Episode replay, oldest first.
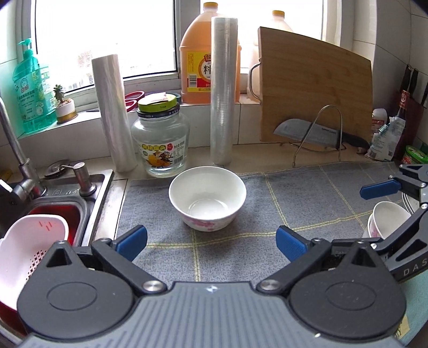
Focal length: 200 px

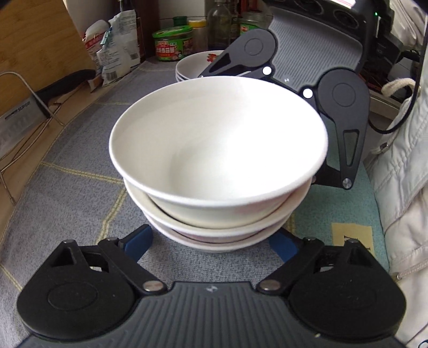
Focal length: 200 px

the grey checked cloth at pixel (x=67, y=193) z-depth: 18.3 centimetres.
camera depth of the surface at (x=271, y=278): 6.3 centimetres.
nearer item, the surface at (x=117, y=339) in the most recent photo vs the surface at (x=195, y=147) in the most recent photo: The surface at (x=117, y=339) in the most recent photo.
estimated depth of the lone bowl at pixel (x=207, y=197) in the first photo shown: 32.8 centimetres.
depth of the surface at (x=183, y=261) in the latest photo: 14.8 centimetres.
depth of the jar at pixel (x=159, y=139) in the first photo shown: 33.8 centimetres.
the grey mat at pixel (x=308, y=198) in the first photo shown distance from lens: 34.1 centimetres.
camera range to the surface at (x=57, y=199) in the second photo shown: 17.7 centimetres.
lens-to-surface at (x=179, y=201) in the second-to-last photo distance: 28.9 centimetres.
